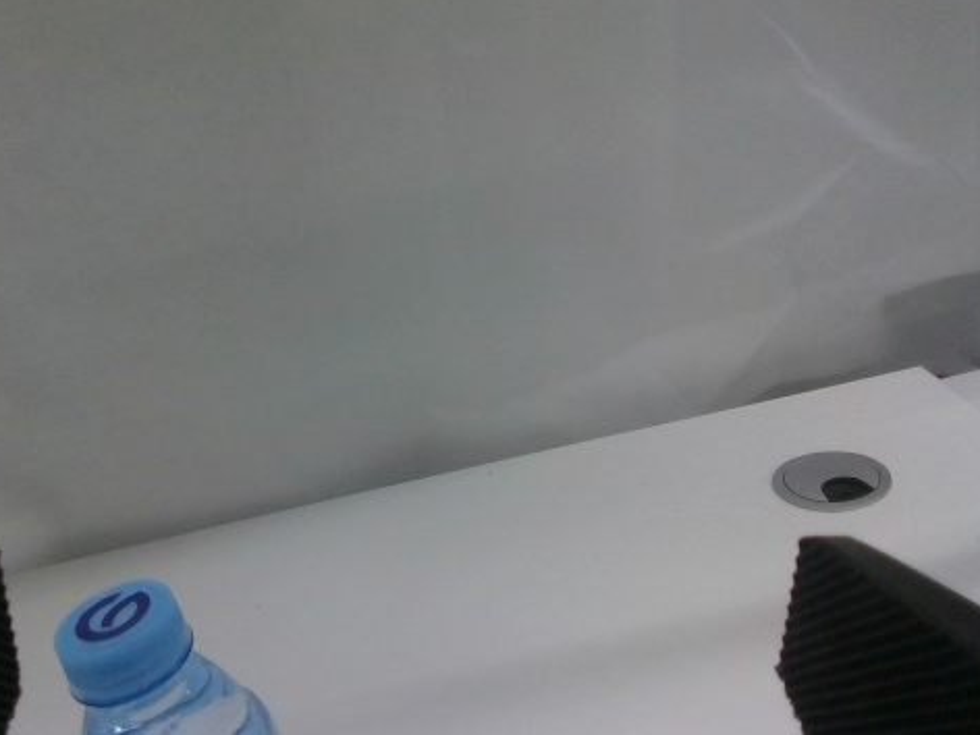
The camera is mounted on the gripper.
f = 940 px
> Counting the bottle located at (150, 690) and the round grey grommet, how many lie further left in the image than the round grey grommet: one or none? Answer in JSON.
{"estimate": "one"}
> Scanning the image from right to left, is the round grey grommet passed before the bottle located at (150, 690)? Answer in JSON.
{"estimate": "yes"}
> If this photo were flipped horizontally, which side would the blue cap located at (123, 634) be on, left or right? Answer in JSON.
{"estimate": "right"}
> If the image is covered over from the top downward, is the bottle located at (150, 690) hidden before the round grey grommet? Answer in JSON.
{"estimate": "no"}
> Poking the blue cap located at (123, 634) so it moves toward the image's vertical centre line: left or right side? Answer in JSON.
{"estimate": "left"}
